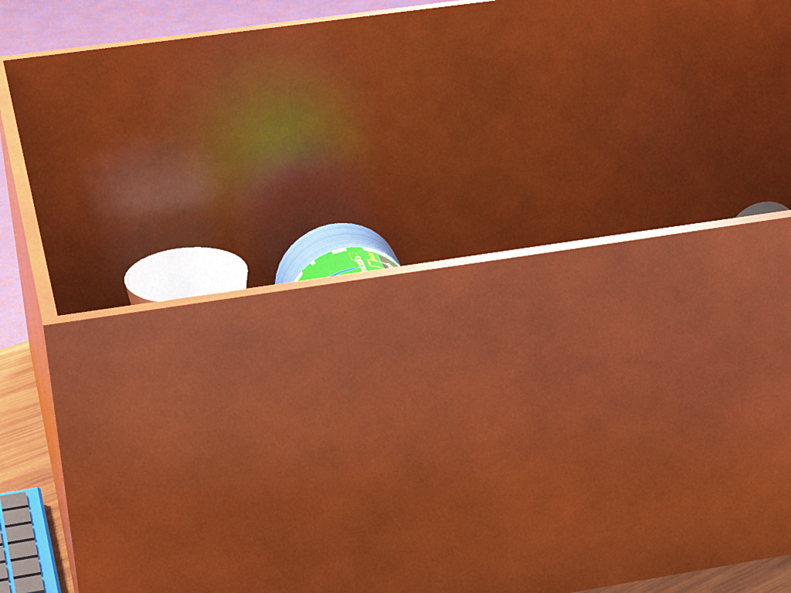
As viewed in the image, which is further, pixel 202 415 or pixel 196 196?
pixel 196 196

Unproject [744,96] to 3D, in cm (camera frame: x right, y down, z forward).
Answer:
(25.3, -14.6, 160.0)

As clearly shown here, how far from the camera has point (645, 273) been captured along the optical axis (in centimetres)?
118.5

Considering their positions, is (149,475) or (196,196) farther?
(196,196)

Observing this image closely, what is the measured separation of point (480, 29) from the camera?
152.9cm

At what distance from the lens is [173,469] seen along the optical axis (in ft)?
3.841

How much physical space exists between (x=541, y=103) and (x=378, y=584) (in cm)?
46.0

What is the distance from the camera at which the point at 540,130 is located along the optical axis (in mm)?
1574

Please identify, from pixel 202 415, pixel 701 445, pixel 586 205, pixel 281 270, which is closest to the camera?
pixel 202 415

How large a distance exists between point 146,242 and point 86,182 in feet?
0.207

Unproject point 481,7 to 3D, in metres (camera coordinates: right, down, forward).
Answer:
(0.060, -0.200, 1.522)

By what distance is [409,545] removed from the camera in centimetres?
122.7

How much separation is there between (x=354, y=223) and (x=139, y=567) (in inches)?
17.41

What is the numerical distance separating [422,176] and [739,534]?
0.409m

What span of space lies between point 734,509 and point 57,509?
419 mm

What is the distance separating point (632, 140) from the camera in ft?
5.230

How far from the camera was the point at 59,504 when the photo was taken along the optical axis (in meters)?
1.358

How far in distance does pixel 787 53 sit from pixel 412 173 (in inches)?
11.30

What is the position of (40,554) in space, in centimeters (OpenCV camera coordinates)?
(-21.0, 15.3, 130.2)

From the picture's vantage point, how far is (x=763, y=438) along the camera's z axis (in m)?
1.251

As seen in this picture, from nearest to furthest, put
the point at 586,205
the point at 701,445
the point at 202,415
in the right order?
the point at 202,415, the point at 701,445, the point at 586,205

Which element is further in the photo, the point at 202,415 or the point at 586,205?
the point at 586,205

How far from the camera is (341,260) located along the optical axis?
1.463 meters
